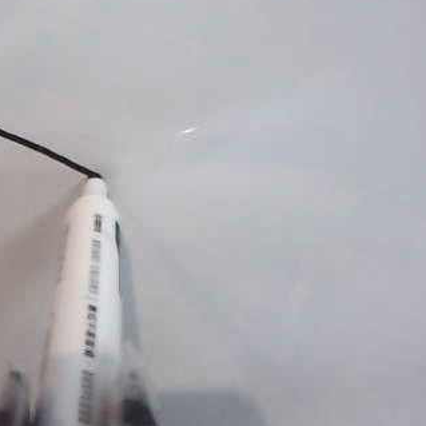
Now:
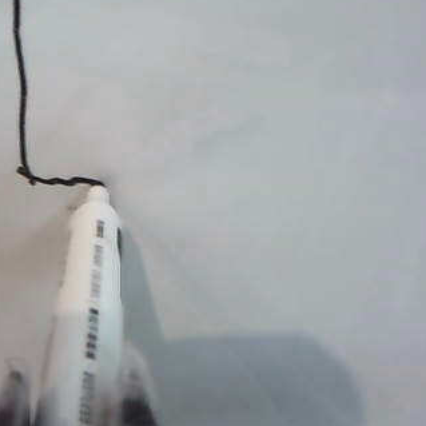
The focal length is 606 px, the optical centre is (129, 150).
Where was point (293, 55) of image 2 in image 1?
[37, 225]
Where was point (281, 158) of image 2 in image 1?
[38, 289]
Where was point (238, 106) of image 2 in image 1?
[9, 252]
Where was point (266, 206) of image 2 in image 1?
[33, 320]
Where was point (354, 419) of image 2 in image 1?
out of view
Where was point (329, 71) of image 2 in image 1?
[59, 238]
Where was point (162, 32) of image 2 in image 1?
out of view
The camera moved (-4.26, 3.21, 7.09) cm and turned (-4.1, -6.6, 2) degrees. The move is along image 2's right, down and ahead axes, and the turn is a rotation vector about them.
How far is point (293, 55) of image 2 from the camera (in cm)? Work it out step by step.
Same point in image 1: (37, 225)
Lens distortion: small
Without the rotation = (37, 225) rotated by (4.1, 6.6, -2) degrees = (110, 183)
Shift in x = 110 − 293 = -183 px
Pixels from centre = 110 − 129 = -19 px
Depth = (focal length × move right − pixels from centre × move ahead) ÷ shift = (606 × (-4.26) − (-19) × 7.09) ÷ (-183) = (-2581.56 − (-134.71)) ÷ (-183) = -2446.85 ÷ (-183) = 13.4 cm
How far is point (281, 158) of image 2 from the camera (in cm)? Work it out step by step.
Same point in image 1: (38, 289)
Lens distortion: small
Without the rotation = (38, 289) rotated by (4.1, 6.6, -2) degrees = (113, 245)
Shift in x = 113 − 281 = -168 px
Pixels from centre = 113 − 129 = -16 px
Depth = (focal length × move right − pixels from centre × move ahead) ÷ shift = (606 × (-4.26) − (-16) × 7.09) ÷ (-168) = (-2581.56 − (-113.44)) ÷ (-168) = -2468.12 ÷ (-168) = 14.7 cm
